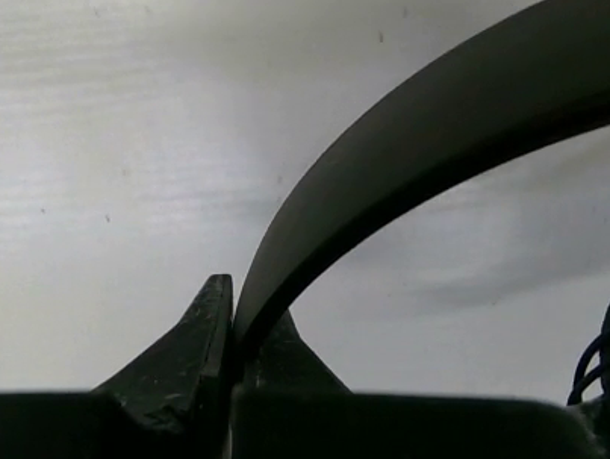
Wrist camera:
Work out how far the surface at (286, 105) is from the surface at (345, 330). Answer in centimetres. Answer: 10.3 centimetres
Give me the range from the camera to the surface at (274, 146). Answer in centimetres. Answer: It's roughly 20.9 centimetres from the lens.
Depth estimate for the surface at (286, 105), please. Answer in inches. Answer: About 7.9 inches from the camera.
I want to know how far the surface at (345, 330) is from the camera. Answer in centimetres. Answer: Looks like 25.4 centimetres.
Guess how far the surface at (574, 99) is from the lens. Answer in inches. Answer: The camera is 2.5 inches from the surface at (574, 99).
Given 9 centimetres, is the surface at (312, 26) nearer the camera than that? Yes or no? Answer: No
